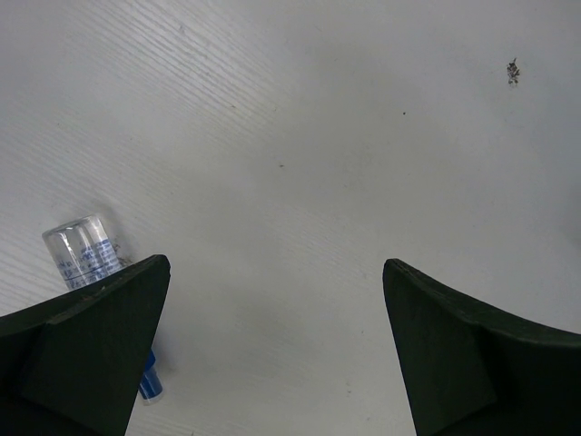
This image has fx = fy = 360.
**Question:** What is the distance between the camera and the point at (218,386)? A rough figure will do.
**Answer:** In camera coordinates, the point at (218,386) has a depth of 270 mm.

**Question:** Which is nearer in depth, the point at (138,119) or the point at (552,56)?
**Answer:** Depth-wise, of the point at (138,119) and the point at (552,56), the nearer is the point at (138,119).

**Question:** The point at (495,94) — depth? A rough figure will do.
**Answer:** The range from the camera to the point at (495,94) is 308 mm.

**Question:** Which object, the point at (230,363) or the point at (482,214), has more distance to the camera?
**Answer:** Between the point at (230,363) and the point at (482,214), the greater distance from the camera belongs to the point at (482,214).

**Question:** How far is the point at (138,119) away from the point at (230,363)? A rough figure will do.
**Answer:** The straight-line distance between the point at (138,119) and the point at (230,363) is 187 mm.

